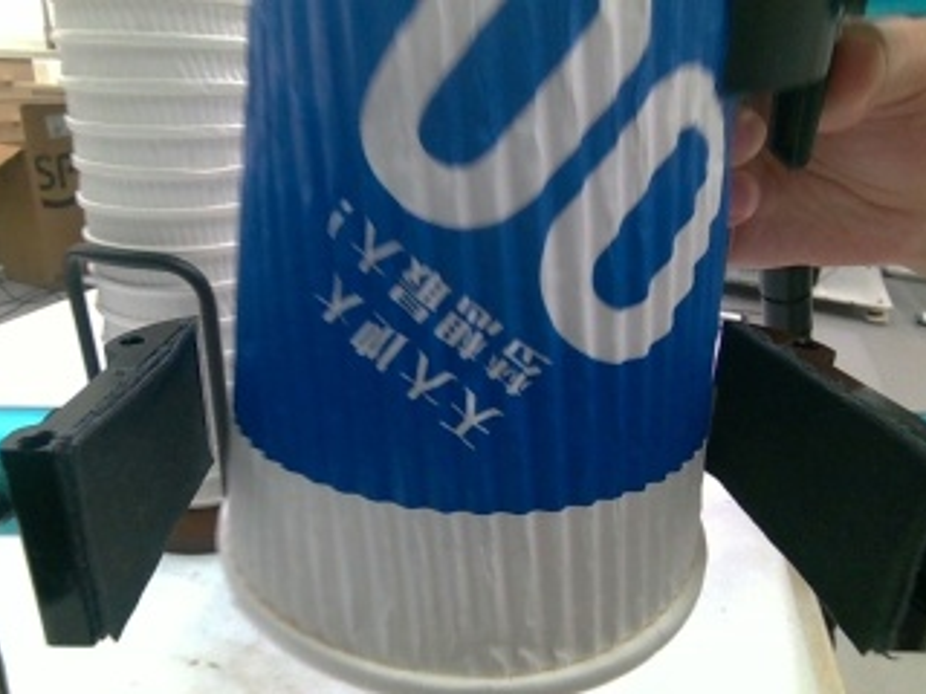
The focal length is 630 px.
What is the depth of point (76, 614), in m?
0.07
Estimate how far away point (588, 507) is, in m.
0.07
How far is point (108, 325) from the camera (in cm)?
25.7
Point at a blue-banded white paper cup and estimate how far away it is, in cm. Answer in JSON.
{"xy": [487, 174], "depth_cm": 5.9}
